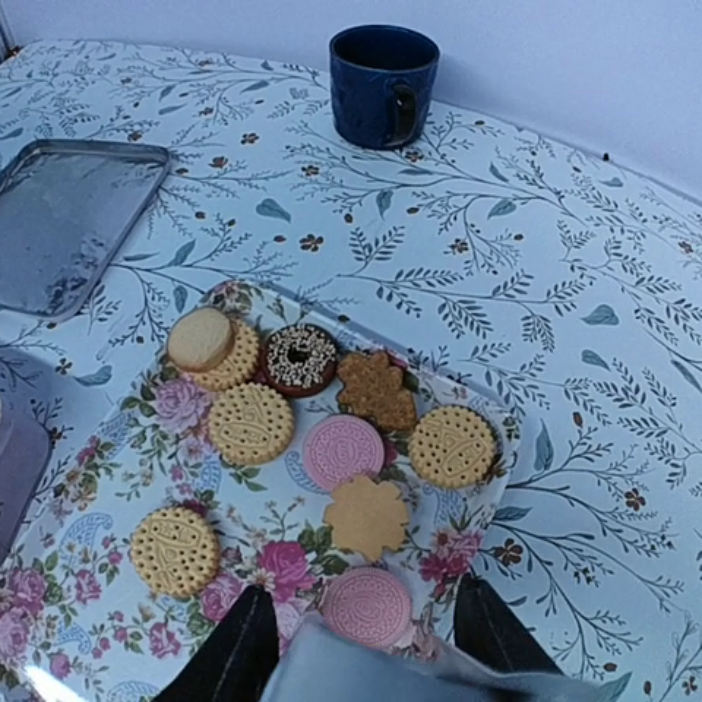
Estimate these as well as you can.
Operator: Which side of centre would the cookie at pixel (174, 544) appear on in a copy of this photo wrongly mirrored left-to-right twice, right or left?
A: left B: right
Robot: A: left
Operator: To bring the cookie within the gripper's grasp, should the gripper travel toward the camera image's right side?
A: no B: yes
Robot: A: no
